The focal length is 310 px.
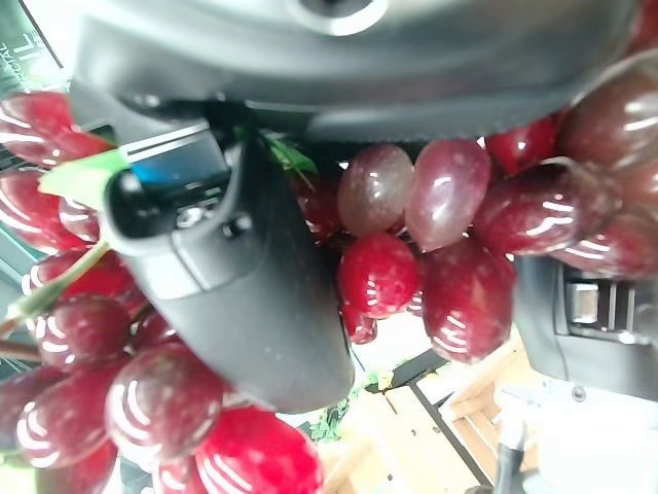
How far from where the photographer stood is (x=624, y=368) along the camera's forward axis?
0.375 ft

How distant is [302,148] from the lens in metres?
0.080

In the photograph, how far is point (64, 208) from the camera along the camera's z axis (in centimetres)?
8.1

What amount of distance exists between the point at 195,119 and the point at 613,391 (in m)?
0.164

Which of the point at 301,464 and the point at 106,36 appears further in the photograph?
the point at 301,464

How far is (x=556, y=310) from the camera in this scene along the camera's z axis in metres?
0.126

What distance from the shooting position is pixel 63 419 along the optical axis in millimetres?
68

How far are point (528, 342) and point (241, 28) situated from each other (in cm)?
16.0

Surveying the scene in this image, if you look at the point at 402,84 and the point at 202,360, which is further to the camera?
the point at 202,360

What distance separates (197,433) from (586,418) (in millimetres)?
144

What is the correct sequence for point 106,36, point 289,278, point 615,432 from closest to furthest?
1. point 106,36
2. point 289,278
3. point 615,432

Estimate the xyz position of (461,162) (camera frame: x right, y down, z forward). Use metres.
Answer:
(0.029, -0.020, 0.069)

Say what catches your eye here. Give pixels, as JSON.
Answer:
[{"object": "grapes", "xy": [411, 268]}]

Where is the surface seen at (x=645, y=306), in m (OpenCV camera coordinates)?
(0.113, 0.019, 0.109)

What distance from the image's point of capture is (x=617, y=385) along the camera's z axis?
11.6cm

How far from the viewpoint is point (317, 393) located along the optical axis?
8.1 centimetres

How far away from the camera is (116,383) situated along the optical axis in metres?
0.067

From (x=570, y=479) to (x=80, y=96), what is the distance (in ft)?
0.647
